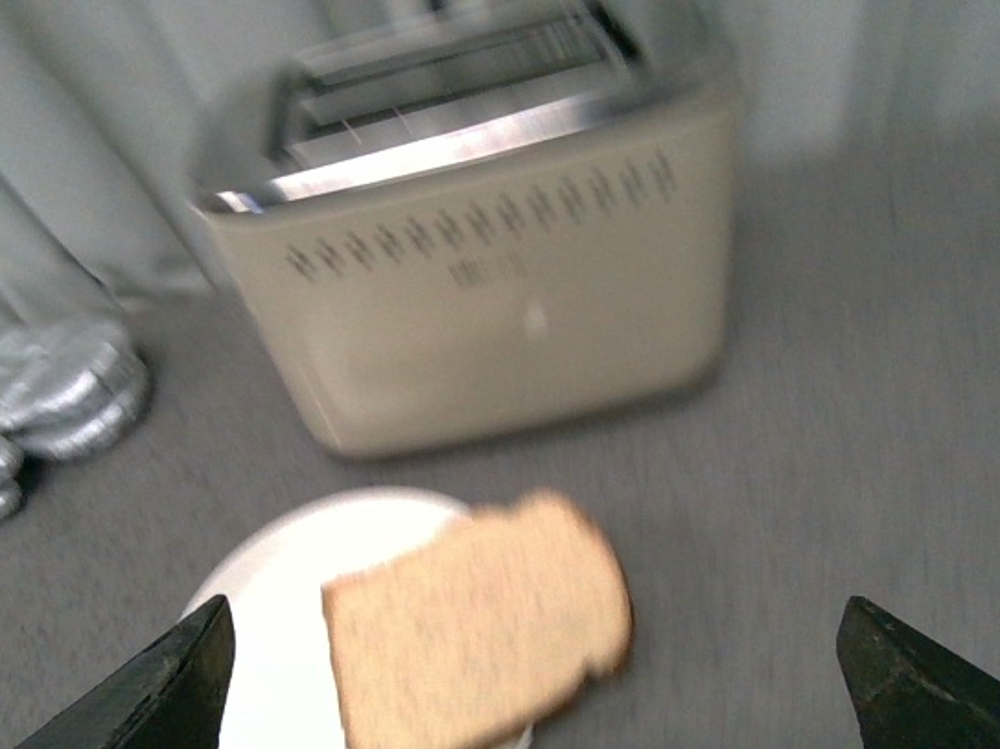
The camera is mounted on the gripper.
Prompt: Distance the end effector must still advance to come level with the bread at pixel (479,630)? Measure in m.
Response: 0.161

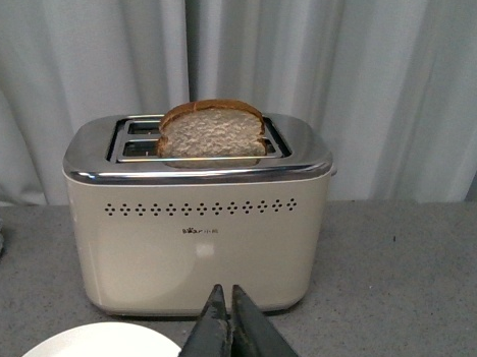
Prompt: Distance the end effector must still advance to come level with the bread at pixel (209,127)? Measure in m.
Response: 0.284

